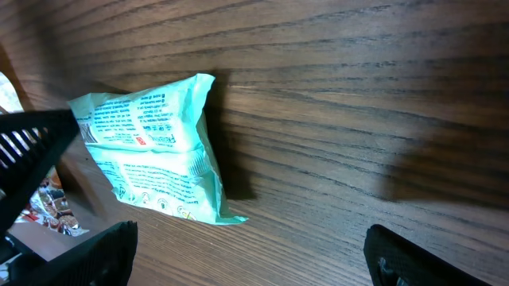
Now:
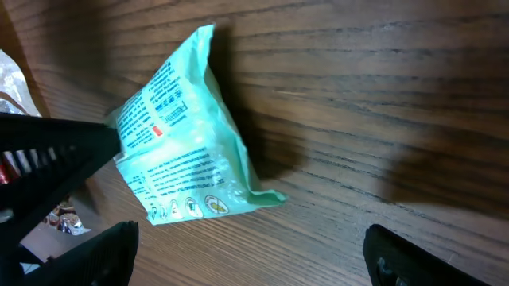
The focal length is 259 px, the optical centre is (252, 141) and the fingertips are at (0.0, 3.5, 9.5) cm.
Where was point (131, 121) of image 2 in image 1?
[112, 123]
